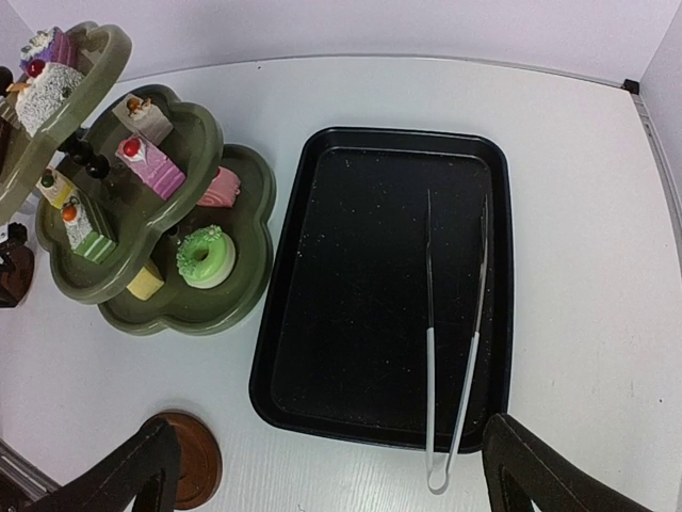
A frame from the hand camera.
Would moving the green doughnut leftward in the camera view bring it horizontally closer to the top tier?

yes

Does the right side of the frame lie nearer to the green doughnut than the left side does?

no

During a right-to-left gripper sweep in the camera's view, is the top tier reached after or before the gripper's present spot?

after

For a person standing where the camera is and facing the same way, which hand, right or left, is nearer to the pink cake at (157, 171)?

left

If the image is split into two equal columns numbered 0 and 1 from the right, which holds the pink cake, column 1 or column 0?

column 1

